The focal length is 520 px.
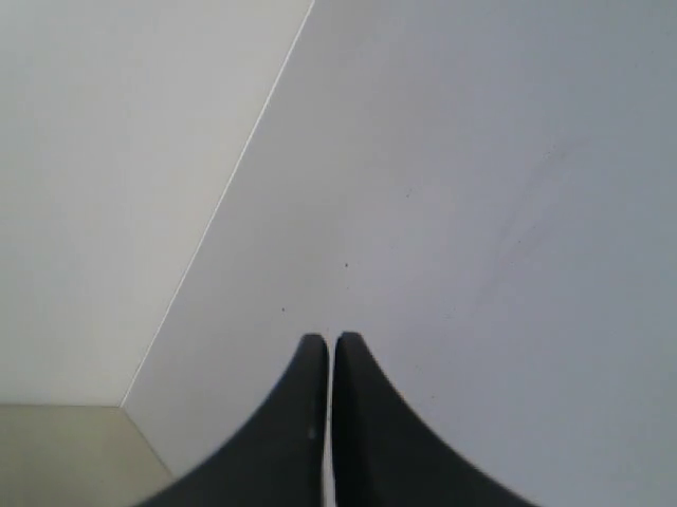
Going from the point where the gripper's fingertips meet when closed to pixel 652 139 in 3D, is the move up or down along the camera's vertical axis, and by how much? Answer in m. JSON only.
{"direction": "up", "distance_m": 0.097}

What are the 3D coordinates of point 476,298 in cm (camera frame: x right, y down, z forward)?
(11.2, 5.2, 41.8)

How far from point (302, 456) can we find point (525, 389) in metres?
0.35

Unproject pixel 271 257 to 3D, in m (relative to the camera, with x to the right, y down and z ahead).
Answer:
(-0.073, 0.027, 0.577)

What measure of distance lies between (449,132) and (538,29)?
109 millimetres

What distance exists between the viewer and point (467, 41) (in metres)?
0.48

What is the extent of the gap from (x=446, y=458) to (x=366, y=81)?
20.21 inches

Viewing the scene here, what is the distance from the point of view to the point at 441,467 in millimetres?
68

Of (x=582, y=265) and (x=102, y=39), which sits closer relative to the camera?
(x=582, y=265)

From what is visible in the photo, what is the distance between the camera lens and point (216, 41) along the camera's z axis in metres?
0.59

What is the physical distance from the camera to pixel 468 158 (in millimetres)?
451

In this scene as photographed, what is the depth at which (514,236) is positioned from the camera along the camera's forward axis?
410 millimetres

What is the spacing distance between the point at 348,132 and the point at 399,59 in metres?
0.09

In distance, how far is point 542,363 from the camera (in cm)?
37.7

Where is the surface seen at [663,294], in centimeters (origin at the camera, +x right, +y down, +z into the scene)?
(21.1, 3.9, 34.0)

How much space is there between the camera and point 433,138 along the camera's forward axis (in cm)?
47.8

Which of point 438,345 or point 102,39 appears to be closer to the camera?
point 438,345

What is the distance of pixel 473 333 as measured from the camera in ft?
1.36

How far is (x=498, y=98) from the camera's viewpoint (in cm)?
44.6

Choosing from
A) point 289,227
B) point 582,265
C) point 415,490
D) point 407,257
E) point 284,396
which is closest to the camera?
point 415,490

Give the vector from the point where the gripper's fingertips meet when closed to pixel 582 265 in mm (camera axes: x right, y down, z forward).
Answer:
(176, -9, 255)

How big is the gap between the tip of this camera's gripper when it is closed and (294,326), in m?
0.42

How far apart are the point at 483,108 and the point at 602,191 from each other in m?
0.13

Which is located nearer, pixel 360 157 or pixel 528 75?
pixel 528 75

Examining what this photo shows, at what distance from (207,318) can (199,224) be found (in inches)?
4.80

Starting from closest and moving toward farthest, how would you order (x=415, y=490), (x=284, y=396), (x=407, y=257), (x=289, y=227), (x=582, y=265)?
(x=415, y=490), (x=284, y=396), (x=582, y=265), (x=407, y=257), (x=289, y=227)

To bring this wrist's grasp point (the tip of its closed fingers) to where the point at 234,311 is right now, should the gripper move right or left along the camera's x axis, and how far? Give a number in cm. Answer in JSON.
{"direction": "left", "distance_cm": 11.7}
